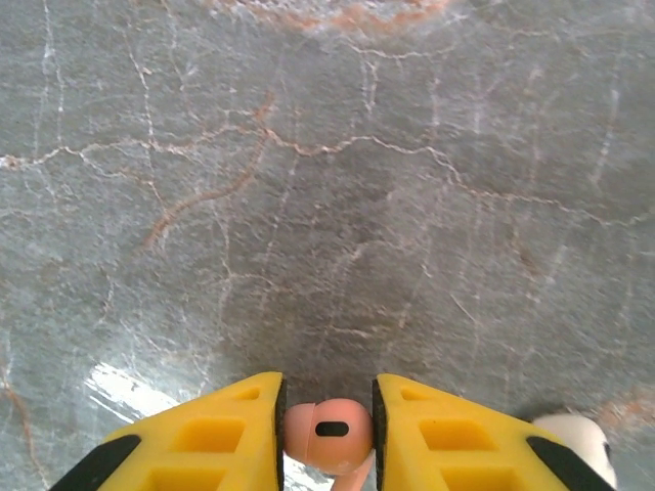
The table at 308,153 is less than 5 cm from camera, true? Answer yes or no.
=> No.
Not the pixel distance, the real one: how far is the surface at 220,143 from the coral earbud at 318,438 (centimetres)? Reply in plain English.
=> Somewhere around 6.8 cm.
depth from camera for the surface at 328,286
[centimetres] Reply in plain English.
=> I'd say 9.6 cm.
